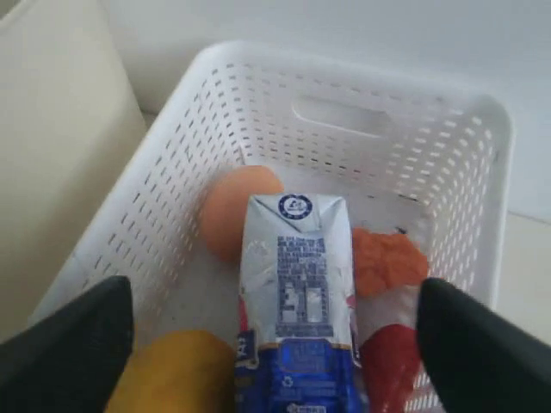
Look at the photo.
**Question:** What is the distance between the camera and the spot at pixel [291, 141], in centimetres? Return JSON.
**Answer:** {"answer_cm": 24.9}

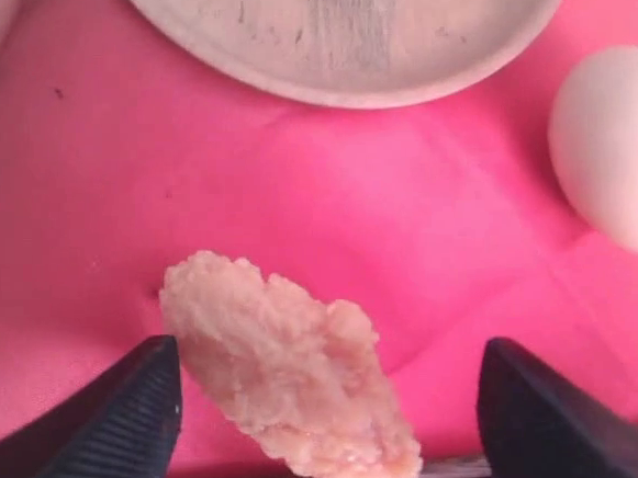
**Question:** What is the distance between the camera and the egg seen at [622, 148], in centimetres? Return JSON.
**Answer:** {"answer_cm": 13.2}

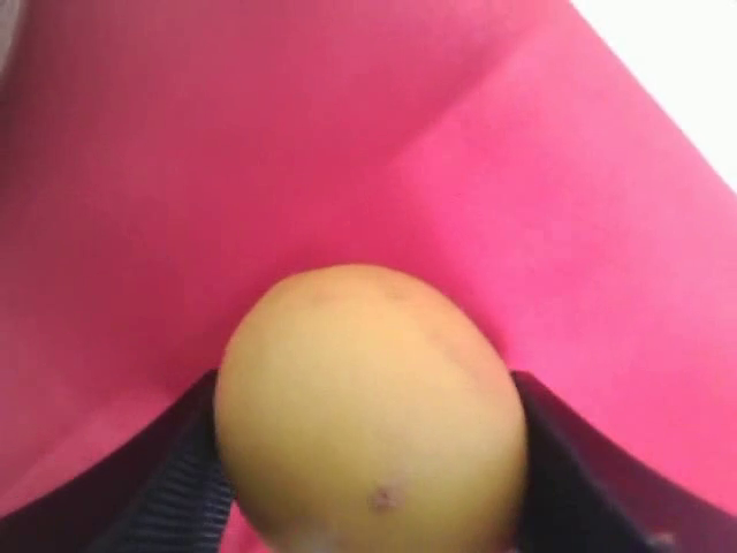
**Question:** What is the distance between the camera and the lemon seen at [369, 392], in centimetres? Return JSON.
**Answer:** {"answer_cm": 8.4}

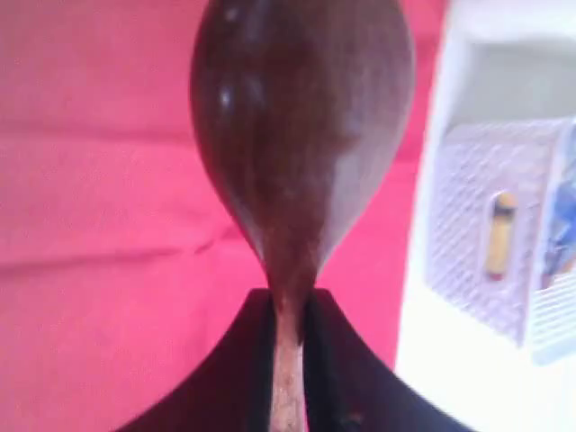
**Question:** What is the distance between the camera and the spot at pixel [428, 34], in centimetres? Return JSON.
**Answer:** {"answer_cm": 26.3}

